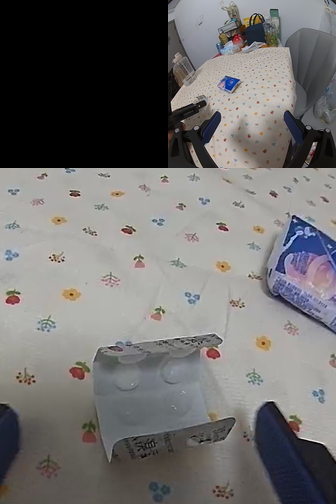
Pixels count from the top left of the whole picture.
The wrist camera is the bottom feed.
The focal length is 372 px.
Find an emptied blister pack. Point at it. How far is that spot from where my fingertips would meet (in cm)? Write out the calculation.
Where the fingertips would meet: pixel (133, 408), depth ~ 13.1 cm
Emptied blister pack: pixel (162, 401), depth ~ 13.2 cm
Ahead = object depth - fingertip depth = 13.2 - 13.1 = 0.1 cm
Right of the fingertips ~ 1.0 cm
Down from the fingertips ~ -0.2 cm
Distance = sqrt(ahead**2 + right**2 + down**2) = sqrt(0.1**2 + 1.0**2 + (-0.2)**2) = 1.0 cm
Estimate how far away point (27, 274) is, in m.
0.166
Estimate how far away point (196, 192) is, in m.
0.230
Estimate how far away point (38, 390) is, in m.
0.131
